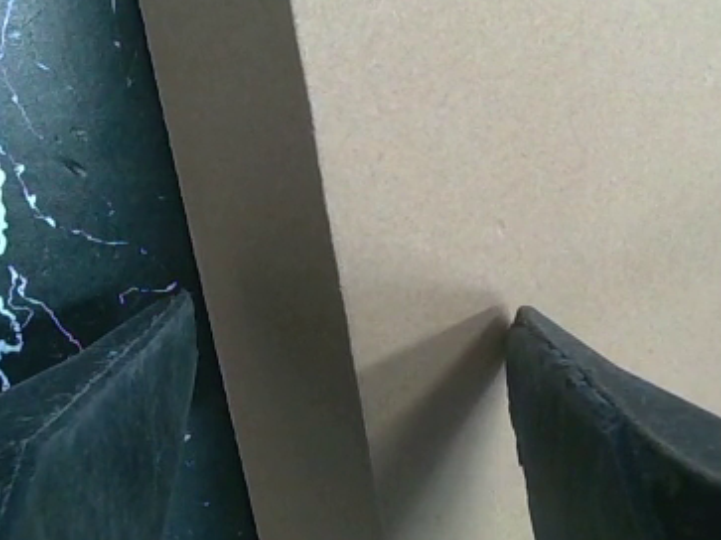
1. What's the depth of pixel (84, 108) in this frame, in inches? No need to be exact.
Close to 6 inches.
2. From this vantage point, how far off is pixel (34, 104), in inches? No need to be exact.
Around 6 inches.
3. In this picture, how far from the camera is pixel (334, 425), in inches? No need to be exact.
6 inches.
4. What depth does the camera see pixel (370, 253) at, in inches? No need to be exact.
5 inches.
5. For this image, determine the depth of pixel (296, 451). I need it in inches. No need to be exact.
It's about 6 inches away.
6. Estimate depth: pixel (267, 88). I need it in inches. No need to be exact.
I'd say 5 inches.
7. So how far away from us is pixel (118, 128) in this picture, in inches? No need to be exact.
It's roughly 6 inches from the lens.
